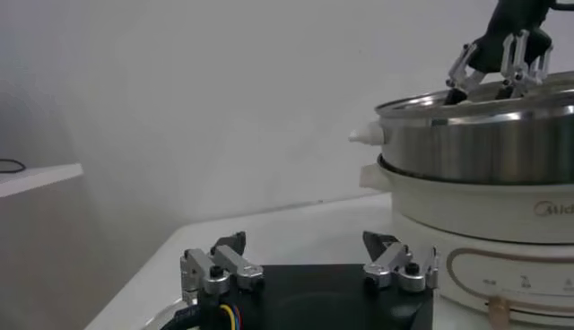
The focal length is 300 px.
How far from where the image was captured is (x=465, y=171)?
265 millimetres

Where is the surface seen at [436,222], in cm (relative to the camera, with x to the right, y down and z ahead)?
(15.4, 5.8, 30.7)

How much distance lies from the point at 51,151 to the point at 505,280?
0.91m

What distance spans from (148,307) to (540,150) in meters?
0.49

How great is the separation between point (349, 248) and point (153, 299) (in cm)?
31.2

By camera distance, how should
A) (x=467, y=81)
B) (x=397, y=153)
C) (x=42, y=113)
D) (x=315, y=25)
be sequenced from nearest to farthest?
(x=397, y=153) < (x=467, y=81) < (x=315, y=25) < (x=42, y=113)

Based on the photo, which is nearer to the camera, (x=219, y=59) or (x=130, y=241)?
(x=219, y=59)

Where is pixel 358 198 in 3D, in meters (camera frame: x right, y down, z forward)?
(0.160, 0.072, 0.689)

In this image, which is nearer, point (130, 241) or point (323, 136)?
point (323, 136)

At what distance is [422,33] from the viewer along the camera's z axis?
23.99 inches

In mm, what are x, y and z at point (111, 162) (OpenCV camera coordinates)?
(-435, -12, 714)

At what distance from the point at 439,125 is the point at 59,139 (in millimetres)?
822

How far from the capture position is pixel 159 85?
66.5 centimetres

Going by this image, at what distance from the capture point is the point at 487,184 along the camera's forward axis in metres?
0.26

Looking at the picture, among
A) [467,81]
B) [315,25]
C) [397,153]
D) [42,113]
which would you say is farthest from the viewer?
[42,113]

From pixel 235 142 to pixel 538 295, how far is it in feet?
1.89

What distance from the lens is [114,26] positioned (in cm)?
63.9

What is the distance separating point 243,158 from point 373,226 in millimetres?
330

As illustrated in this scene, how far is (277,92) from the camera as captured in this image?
655 millimetres

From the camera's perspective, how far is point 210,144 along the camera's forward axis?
69.1cm

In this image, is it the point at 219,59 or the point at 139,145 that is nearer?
the point at 219,59

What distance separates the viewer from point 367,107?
25.62 inches

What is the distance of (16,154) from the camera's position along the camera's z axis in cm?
72.1
